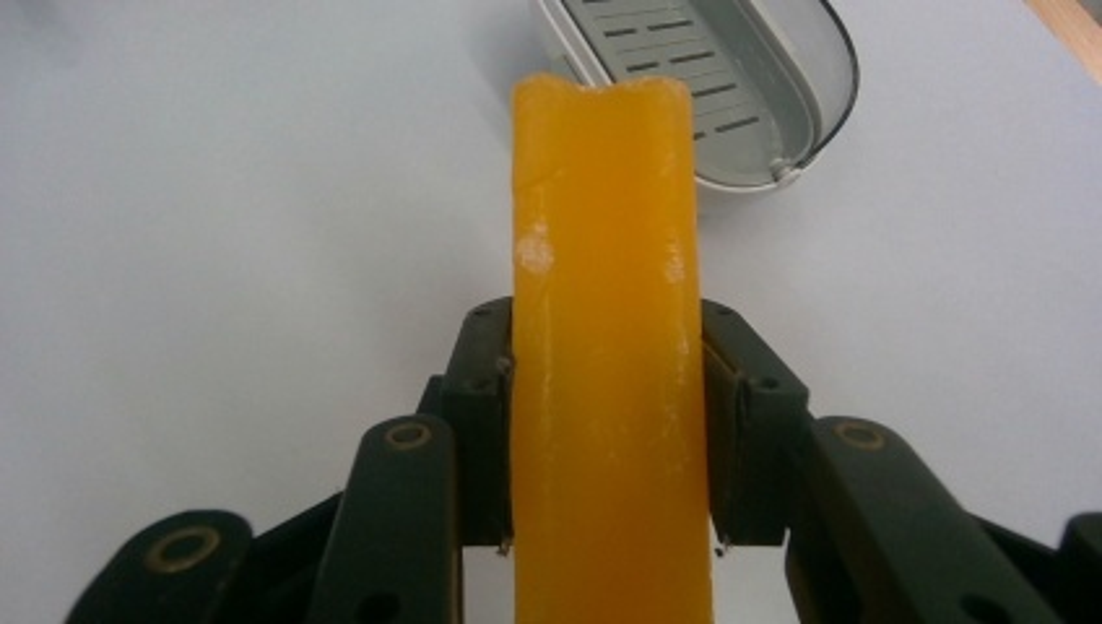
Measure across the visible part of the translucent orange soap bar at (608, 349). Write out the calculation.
True size ~ 2.9 cm
Edges: (513, 354), (702, 346)
Apparent size = sqrt((702 - 513)**2 + (354 - 346)**2) = 189 px
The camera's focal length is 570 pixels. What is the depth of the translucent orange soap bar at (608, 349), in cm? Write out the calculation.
Distance from the camera = focal length * true size / apparent size = 570 * 2.9 / 189 = 8.7 cm
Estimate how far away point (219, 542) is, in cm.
5.6
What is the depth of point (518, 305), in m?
0.089
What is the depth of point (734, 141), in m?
0.200
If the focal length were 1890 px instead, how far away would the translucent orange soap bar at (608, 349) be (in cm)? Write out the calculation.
Distance from the camera = focal length * true size / apparent size = 1890 * 2.9 / 189 = 29.0 cm
